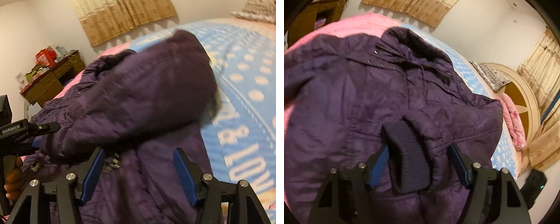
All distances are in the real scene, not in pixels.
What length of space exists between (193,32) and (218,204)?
0.82m

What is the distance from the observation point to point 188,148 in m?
0.13

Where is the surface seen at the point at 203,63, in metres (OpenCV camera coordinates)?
(0.084, -0.062, 0.149)

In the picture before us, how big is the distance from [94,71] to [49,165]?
1.232ft

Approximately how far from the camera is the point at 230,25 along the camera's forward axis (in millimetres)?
565

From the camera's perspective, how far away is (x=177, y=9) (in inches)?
59.66

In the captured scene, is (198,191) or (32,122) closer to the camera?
(198,191)

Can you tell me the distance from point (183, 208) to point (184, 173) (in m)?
0.03

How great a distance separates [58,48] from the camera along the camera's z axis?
1957 millimetres

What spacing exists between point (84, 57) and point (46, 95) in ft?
3.76

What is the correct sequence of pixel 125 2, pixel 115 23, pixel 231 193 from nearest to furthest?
pixel 231 193 → pixel 125 2 → pixel 115 23

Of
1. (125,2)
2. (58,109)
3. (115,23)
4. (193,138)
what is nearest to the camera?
(193,138)

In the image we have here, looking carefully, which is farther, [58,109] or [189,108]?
[58,109]

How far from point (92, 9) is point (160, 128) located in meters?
2.32

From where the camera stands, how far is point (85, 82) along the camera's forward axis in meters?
0.44

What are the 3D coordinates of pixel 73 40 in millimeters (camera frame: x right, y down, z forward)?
(-1182, -1316, 2011)

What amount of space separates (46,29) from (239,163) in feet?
10.22

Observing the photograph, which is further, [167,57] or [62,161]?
[62,161]

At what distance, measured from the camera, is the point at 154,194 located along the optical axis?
0.10 m

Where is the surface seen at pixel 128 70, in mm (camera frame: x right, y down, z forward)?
(-11, -49, 152)

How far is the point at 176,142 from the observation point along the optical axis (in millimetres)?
144

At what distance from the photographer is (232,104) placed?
0.16 metres

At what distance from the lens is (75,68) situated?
6.573 ft
